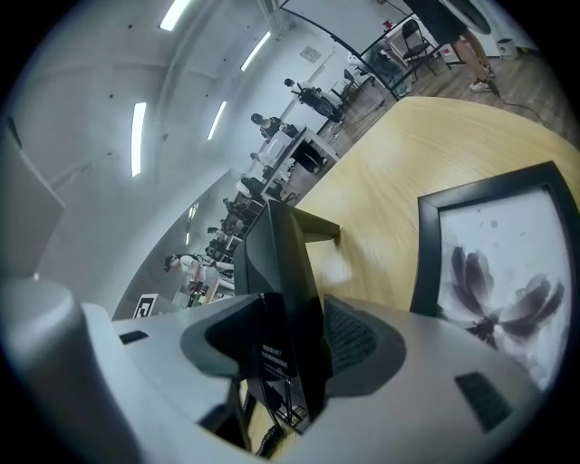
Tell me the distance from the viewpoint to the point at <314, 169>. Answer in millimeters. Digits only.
2567
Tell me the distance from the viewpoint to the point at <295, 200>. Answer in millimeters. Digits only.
2825
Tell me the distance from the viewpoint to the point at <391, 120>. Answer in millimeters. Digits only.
173
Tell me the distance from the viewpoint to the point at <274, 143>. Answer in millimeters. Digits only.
1717
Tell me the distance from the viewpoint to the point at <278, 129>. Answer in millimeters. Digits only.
2090
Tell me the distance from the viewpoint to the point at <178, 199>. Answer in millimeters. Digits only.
3108
